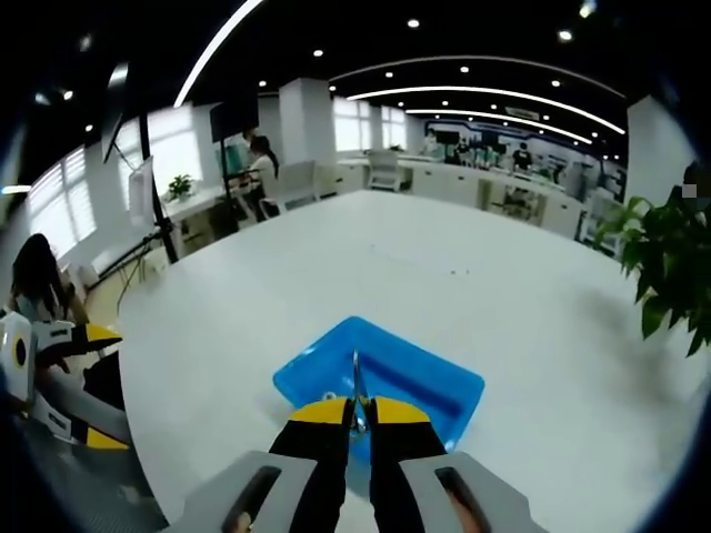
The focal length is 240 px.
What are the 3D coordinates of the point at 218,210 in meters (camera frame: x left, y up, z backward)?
(1.486, 0.782, -2.093)

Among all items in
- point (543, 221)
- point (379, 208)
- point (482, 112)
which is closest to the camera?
point (379, 208)

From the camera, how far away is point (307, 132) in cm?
336.5

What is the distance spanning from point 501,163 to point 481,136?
823 mm

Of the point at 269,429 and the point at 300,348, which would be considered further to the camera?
the point at 300,348

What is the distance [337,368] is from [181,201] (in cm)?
284.4

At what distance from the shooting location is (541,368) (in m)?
0.233

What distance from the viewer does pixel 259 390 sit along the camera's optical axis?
24.2 centimetres

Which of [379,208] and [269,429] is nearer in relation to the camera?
[269,429]

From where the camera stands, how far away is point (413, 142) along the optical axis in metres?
5.656

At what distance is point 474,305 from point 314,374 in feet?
0.889

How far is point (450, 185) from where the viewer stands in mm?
2280

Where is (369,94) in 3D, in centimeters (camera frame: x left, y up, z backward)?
(-24.5, 422.7, -400.0)

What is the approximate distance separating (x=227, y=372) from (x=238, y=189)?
2045mm

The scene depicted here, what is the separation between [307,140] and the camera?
3.440 m

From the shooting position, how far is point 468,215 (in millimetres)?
766

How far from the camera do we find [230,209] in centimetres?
171.1

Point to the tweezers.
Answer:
[357, 384]

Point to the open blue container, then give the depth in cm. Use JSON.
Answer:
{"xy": [384, 376], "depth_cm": 25.3}
